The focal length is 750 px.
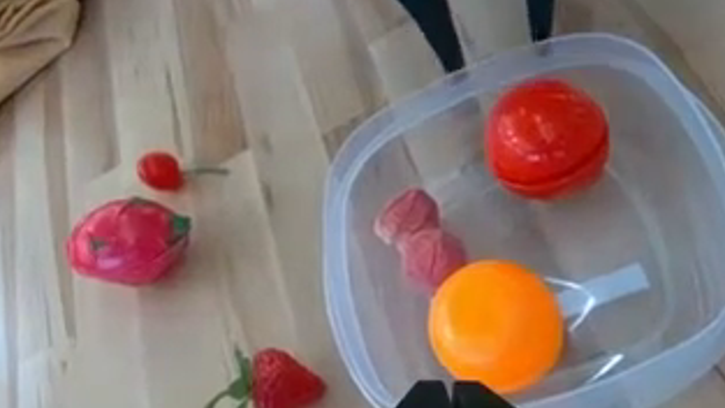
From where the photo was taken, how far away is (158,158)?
0.45m

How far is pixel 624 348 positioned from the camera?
0.30 m

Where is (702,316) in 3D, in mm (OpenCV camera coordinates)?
(136, 45, 291)

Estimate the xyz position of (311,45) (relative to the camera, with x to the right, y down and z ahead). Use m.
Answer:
(-0.031, -0.096, 0.476)

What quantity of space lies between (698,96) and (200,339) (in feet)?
0.89

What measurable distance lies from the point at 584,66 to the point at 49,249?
33.8 centimetres

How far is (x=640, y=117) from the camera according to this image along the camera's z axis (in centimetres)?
35.1

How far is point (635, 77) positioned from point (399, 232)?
0.437ft

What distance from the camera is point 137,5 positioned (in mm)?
582

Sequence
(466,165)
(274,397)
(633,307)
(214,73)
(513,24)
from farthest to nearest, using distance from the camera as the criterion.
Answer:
(214,73)
(513,24)
(466,165)
(274,397)
(633,307)

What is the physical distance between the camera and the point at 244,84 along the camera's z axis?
483 mm

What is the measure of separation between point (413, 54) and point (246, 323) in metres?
0.18

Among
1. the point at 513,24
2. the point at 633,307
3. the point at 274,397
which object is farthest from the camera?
the point at 513,24

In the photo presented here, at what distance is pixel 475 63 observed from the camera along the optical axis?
399 mm

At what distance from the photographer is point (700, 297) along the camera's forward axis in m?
0.29

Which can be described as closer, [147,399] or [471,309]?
[471,309]

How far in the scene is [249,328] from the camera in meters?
0.38

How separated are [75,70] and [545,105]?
1.271 ft

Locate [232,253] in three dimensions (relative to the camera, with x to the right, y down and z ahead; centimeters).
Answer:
(-7.0, 2.8, 41.3)

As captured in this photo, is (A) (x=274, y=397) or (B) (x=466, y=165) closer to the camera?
(A) (x=274, y=397)

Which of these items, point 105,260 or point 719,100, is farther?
point 105,260

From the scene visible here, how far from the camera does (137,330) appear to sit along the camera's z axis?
41.2 cm

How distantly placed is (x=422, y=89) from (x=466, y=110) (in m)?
0.03
